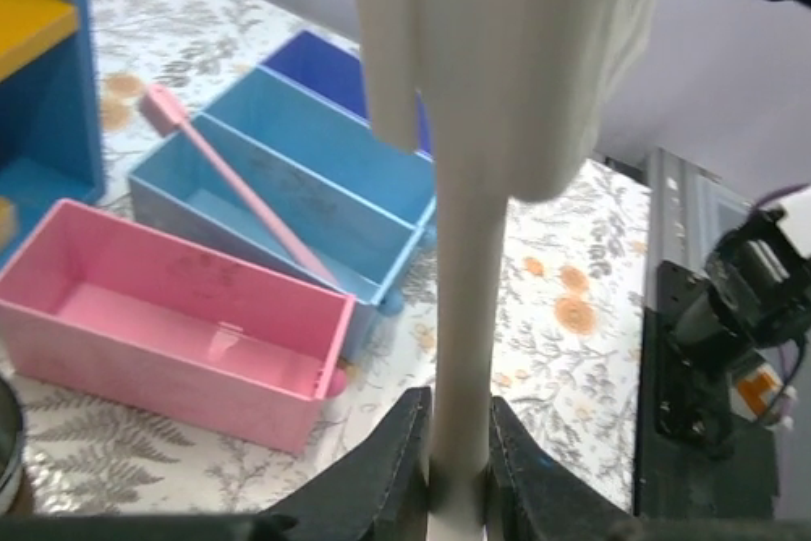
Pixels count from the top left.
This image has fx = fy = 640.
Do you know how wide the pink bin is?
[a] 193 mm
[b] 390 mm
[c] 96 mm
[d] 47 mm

[c]

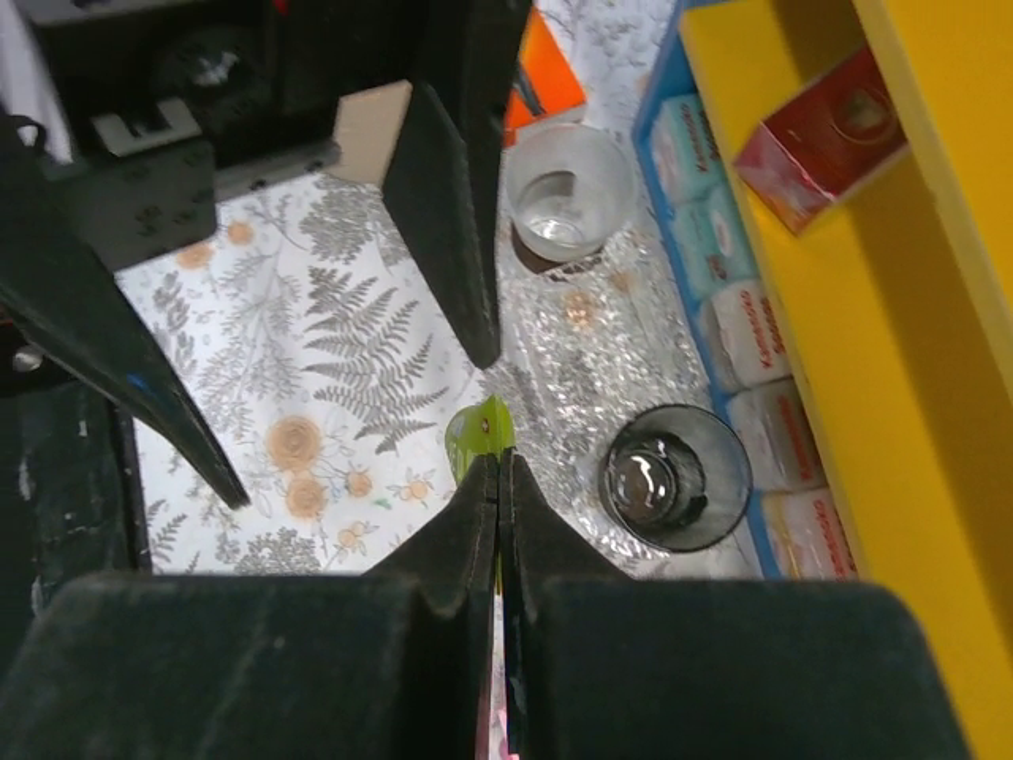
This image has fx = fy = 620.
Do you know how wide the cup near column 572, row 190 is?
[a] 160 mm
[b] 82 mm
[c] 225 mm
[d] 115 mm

[b]

